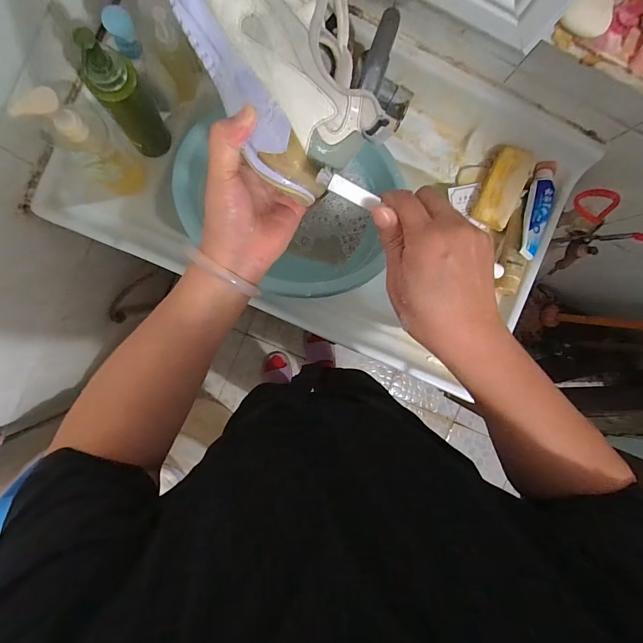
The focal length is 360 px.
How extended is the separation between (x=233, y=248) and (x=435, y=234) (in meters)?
0.151

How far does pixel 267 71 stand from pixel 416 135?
46.5 cm

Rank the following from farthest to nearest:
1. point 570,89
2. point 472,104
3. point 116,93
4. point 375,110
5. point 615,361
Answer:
1. point 615,361
2. point 472,104
3. point 570,89
4. point 116,93
5. point 375,110

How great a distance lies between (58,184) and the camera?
1.912 ft

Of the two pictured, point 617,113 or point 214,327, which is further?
point 617,113

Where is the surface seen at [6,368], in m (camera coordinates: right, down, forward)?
(-0.606, 0.090, 0.697)

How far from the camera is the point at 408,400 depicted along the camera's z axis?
4.833ft

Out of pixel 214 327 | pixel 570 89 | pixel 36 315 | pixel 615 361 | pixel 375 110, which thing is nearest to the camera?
pixel 375 110

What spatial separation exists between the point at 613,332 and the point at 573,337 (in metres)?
0.165

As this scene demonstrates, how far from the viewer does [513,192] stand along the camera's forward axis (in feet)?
2.037

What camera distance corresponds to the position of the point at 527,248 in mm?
607

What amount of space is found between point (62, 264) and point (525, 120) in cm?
87.8

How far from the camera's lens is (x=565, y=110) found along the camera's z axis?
57.0cm

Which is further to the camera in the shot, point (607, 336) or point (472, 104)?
point (607, 336)

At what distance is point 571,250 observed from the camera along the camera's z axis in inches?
25.87

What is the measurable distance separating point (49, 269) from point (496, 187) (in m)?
0.825

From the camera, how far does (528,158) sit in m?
0.611

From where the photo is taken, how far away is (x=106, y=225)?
1.918 ft

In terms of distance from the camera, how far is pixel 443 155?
0.653 m

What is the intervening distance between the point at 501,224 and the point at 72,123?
0.647 m

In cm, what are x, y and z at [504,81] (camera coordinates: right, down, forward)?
(27.8, -36.4, 55.2)

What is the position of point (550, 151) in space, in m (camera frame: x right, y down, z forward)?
(0.399, -0.295, 0.631)

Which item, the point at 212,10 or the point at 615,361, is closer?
the point at 212,10
